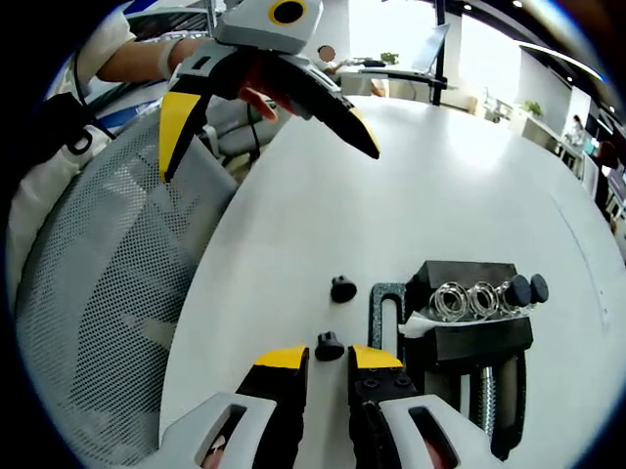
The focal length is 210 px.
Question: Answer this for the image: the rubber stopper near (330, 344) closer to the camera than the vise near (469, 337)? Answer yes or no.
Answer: No

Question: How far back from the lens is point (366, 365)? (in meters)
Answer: About 0.081 m

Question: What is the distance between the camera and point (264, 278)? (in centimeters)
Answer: About 16.1 cm

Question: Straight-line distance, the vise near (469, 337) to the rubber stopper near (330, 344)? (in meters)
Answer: About 0.080 m

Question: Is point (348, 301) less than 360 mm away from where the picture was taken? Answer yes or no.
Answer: Yes

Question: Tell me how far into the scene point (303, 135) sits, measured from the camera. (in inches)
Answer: About 12.7 in

